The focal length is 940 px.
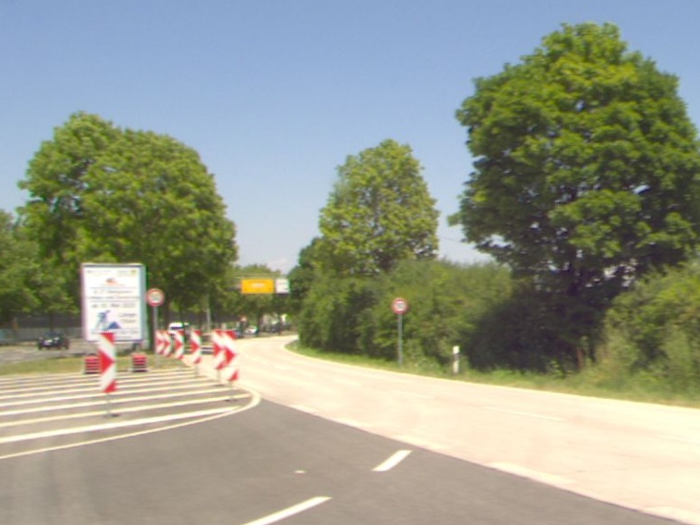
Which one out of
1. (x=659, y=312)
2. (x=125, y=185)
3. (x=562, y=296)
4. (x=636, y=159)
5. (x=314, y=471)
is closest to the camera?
(x=314, y=471)

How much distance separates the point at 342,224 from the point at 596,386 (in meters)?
33.3

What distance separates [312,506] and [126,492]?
2.08 metres

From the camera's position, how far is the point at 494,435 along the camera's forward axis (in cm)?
1313

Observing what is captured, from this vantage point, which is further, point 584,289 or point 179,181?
point 179,181

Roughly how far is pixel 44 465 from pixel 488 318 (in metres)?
28.2

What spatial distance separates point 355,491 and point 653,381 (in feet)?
59.5

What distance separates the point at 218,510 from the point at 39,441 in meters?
6.52

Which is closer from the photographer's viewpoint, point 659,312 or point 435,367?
point 659,312

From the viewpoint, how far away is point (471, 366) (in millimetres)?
37022

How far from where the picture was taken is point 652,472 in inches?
368

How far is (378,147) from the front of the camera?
56.9m

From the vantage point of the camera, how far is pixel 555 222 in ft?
94.5

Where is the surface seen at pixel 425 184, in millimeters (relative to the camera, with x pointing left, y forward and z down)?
(-4651, 57246, -4516)

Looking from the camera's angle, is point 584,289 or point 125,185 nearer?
point 584,289

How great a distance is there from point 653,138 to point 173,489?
76.6ft

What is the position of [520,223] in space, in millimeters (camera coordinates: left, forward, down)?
(-5700, 30963, -1270)

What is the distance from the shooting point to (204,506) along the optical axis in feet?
27.7

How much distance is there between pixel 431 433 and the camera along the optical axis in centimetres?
1347

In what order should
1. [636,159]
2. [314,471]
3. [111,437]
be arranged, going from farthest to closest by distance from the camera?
[636,159] → [111,437] → [314,471]

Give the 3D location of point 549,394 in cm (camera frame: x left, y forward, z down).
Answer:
(-496, 2286, 316)

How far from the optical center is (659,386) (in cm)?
2174

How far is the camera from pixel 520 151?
29070 mm
